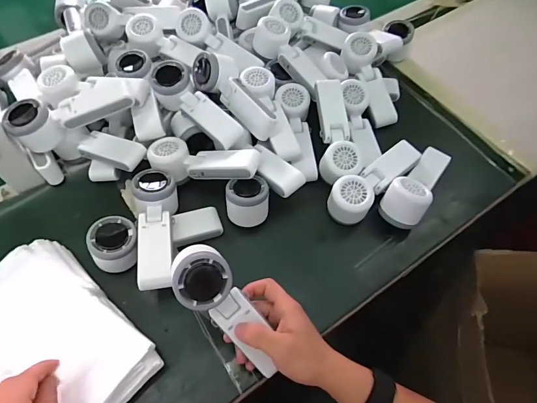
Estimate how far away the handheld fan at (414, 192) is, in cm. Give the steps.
Edges: (438, 150), (391, 224)
Real size ≈ 12.8 cm
Size in the image = sqrt((438 - 391)^2 + (224 - 150)^2) = 88 px
Focal length ≈ 370 px
Depth = focal length * real size / size in the image = 370 * 12.8 / 88 = 53.8 cm
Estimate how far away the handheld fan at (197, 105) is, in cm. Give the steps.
Edges: (155, 65), (231, 148)
Real size ≈ 16.3 cm
Size in the image = sqrt((231 - 155)^2 + (148 - 65)^2) = 113 px
Depth = focal length * real size / size in the image = 370 * 16.3 / 113 = 53.4 cm
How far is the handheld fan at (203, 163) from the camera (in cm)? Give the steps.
Edges: (146, 155), (256, 171)
Real size ≈ 15.9 cm
Size in the image = sqrt((256 - 146)^2 + (171 - 155)^2) = 111 px
Depth = focal length * real size / size in the image = 370 * 15.9 / 111 = 53.0 cm
